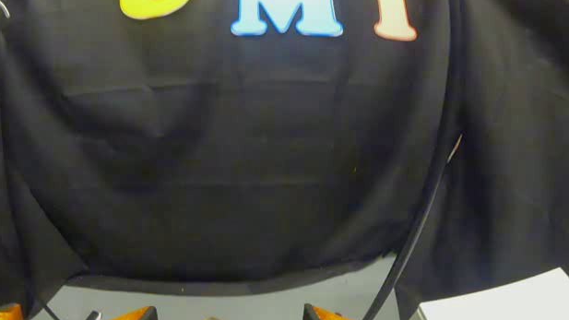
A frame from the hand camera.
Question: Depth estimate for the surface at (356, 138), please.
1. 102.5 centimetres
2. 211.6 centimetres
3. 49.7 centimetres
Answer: 1

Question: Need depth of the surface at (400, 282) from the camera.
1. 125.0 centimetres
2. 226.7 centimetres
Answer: 1

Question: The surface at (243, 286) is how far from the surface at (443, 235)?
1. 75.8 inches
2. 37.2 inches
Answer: 2

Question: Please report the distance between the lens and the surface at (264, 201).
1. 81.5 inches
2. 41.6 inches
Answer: 2

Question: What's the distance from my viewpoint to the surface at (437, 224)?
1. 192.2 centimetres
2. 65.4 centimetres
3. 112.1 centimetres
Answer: 3

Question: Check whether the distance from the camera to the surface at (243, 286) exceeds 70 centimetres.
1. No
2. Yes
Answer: 2

